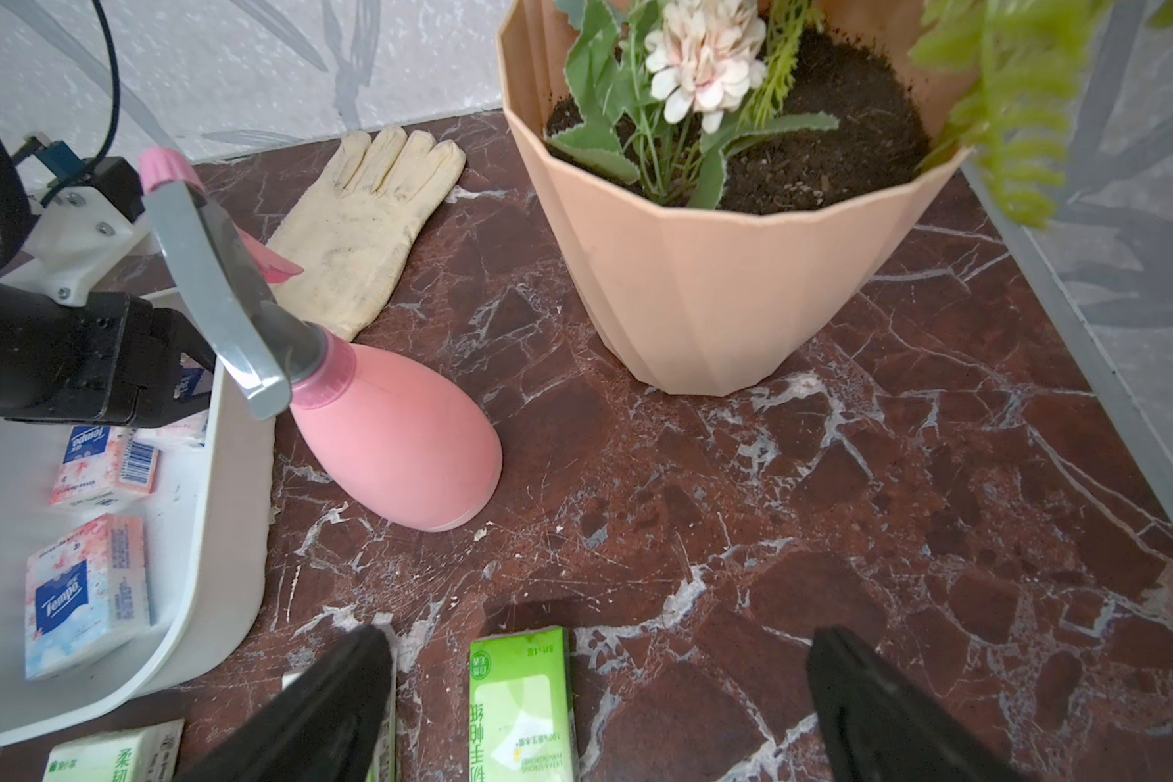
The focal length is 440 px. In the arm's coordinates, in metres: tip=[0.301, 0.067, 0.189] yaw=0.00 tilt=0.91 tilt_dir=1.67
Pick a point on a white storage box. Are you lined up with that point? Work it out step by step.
White storage box: pixel (207, 509)
Where the gripper would land if lowered vertically: (640, 626)
Error right in the picture ≈ -0.239 m
Error up in the picture ≈ 0.054 m
Picture right, in the arm's axes = (cos(yaw), sin(yaw)) = (cos(0.00), sin(0.00)) = (1.000, 0.000)
Picture up, in the arm's axes = (-sin(yaw), cos(yaw)) = (0.000, 1.000)
Move = error right × picture right + error up × picture up = -0.239 × (1.000, 0.000) + 0.054 × (0.000, 1.000) = (-0.239, 0.054) m
Goal = tip + move = (0.301, 0.067) + (-0.239, 0.054) = (0.062, 0.121) m
Length of the move = √((-0.239)² + 0.054²) = 0.245 m
Lined up (within 0.02 m)? 0.245 ≥ 0.02, so no
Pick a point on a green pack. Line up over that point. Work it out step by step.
Green pack: pixel (523, 747)
Where the gripper would land if lowered vertically: (640, 626)
Error right in the picture ≈ -0.059 m
Error up in the picture ≈ -0.050 m
Picture right, in the arm's axes = (cos(yaw), sin(yaw)) = (cos(0.00), sin(0.00)) = (1.000, 0.000)
Picture up, in the arm's axes = (-sin(yaw), cos(yaw)) = (0.000, 1.000)
Move = error right × picture right + error up × picture up = -0.059 × (1.000, 0.000) + (-0.050) × (0.000, 1.000) = (-0.059, -0.050) m
Goal = tip + move = (0.301, 0.067) + (-0.059, -0.050) = (0.242, 0.017) m
Length of the move = √((-0.059)² + (-0.050)²) = 0.077 m
Lined up before moving (within 0.02 m)? 0.077 ≥ 0.02, so no
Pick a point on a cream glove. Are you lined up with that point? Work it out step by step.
Cream glove: pixel (347, 232)
Where the gripper would land if lowered vertically: (640, 626)
Error right in the picture ≈ -0.254 m
Error up in the picture ≈ 0.296 m
Picture right, in the arm's axes = (cos(yaw), sin(yaw)) = (cos(0.00), sin(0.00)) = (1.000, 0.000)
Picture up, in the arm's axes = (-sin(yaw), cos(yaw)) = (0.000, 1.000)
Move = error right × picture right + error up × picture up = -0.254 × (1.000, 0.000) + 0.296 × (0.000, 1.000) = (-0.254, 0.296) m
Goal = tip + move = (0.301, 0.067) + (-0.254, 0.296) = (0.047, 0.363) m
Length of the move = √((-0.254)² + 0.296²) = 0.390 m
Lined up (within 0.02 m)? 0.390 ≥ 0.02, so no
